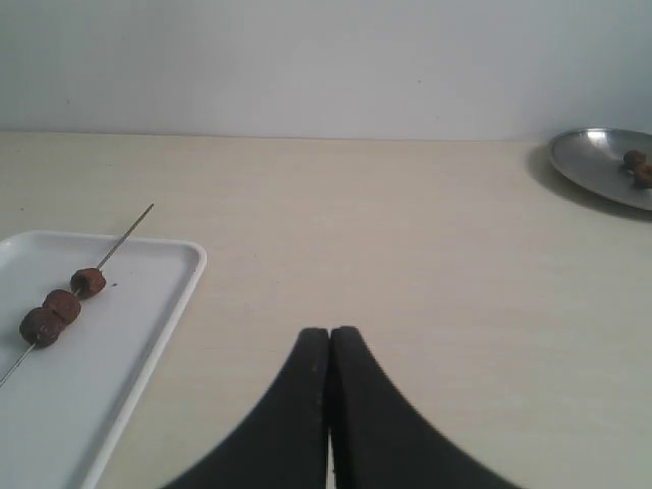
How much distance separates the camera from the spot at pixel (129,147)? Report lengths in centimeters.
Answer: 64.0 cm
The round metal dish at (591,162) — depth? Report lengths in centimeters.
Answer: 60.7 cm
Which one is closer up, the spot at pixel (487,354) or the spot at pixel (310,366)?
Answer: The spot at pixel (310,366)
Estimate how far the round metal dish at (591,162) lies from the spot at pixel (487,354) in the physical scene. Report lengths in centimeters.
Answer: 36.2 cm
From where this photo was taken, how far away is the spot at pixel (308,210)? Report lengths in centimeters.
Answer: 51.8 cm
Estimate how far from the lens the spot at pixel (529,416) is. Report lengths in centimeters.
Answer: 31.8 cm
